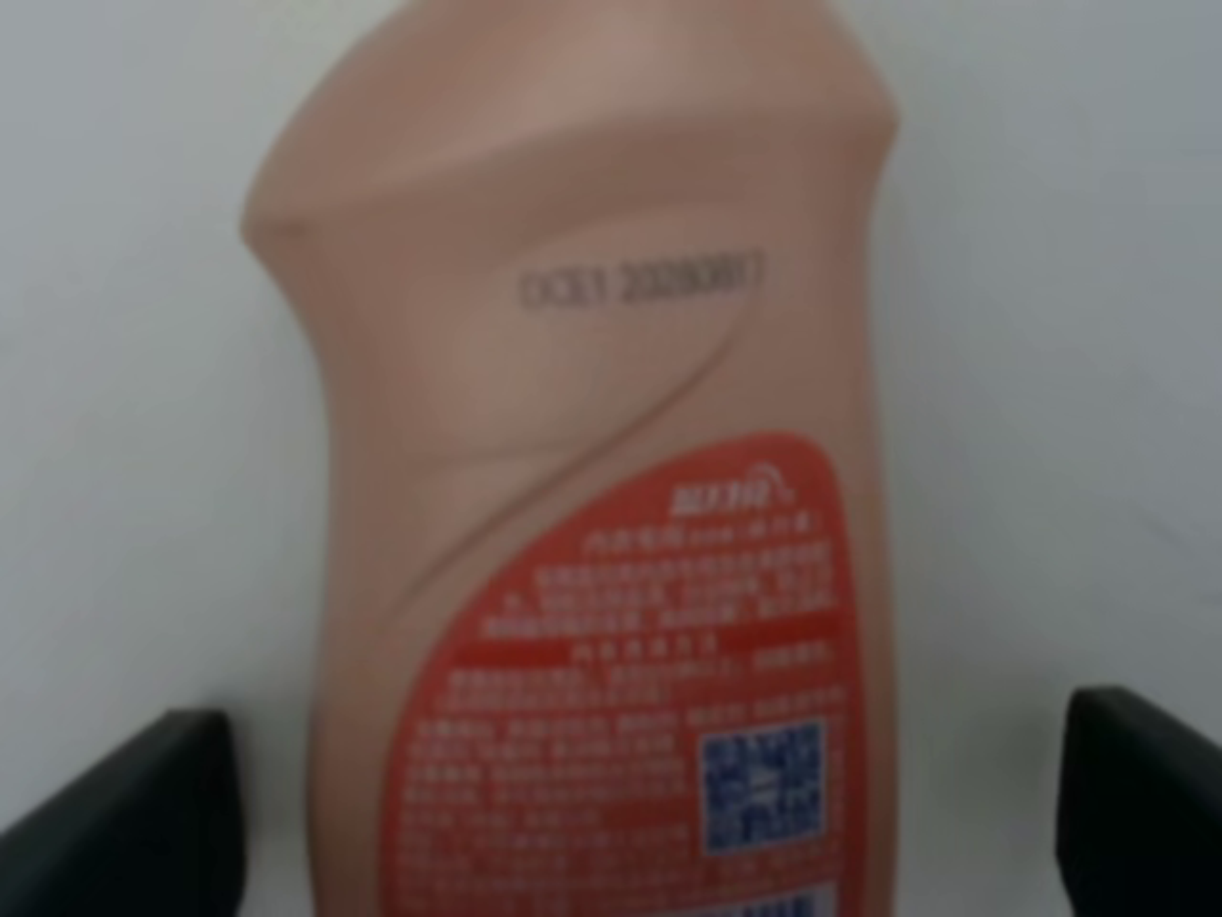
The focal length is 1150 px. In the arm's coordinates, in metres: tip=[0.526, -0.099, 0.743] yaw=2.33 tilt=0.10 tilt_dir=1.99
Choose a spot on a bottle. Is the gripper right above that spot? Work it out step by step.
Bottle: pixel (562, 234)
Where the gripper would land: (651, 761)
Gap right in the image ≈ -0.009 m
Gap up in the image ≈ 0.056 m
Image right, in the arm's axes = (cos(yaw), sin(yaw)) = (cos(2.33), sin(2.33)) = (-0.688, 0.725)
Image up, in the arm's axes = (-sin(yaw), cos(yaw)) = (-0.725, -0.688)
Move = gap right * image right + gap up * image up = -0.009 * (-0.688, 0.725) + 0.056 * (-0.725, -0.688) = (-0.034, -0.045) m
Target = tip + move = (0.526, -0.099) + (-0.034, -0.045) = (0.492, -0.144) m
Length of the move = sqrt((-0.034)^2 + (-0.045)^2) = 0.056 m
Lined up (within 0.02 m)? 0.056 >= 0.02, so no
